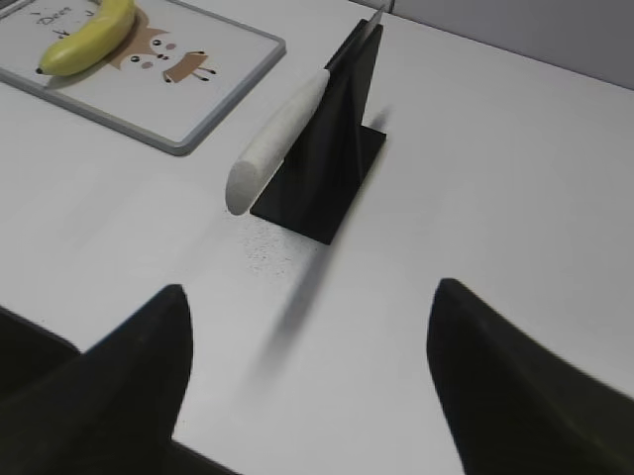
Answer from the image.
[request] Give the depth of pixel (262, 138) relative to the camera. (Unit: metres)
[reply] 0.282
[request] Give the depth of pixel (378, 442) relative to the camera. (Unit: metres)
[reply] 0.326
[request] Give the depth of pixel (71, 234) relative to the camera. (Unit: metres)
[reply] 0.403
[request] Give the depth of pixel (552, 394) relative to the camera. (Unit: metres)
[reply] 0.074
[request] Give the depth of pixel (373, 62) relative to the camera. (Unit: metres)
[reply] 0.440
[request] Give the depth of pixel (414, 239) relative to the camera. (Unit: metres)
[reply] 0.431
